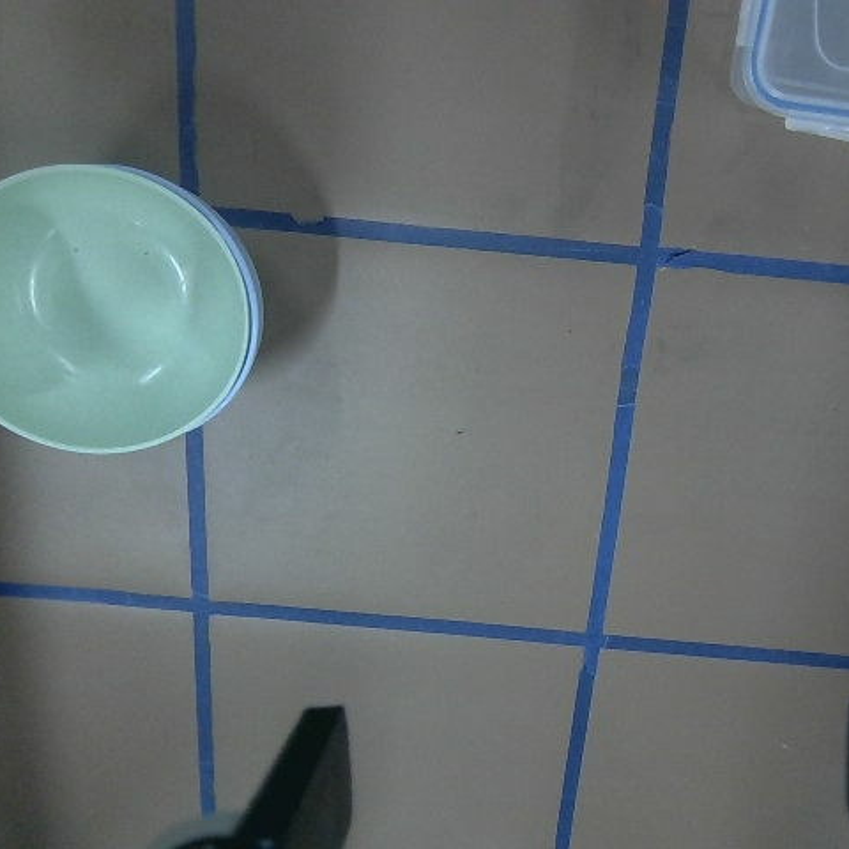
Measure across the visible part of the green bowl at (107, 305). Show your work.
Physical size ~ 13.5 cm
Edge pixels: (107, 167), (107, 451)
Apparent size = 451 - 167 = 284 px
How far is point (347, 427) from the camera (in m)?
0.476
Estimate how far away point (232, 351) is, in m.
0.420
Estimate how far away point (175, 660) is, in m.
0.526
